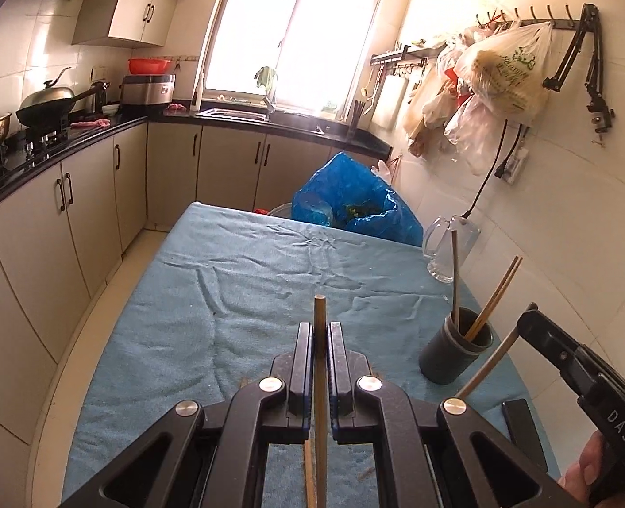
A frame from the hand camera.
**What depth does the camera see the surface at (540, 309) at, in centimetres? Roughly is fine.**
47 centimetres

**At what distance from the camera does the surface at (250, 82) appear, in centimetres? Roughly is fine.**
174 centimetres

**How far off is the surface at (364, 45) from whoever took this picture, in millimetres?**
1550 millimetres

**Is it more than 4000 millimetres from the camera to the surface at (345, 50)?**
no

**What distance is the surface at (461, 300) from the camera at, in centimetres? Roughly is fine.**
56 centimetres

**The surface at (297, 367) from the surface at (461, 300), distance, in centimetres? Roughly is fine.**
59 centimetres

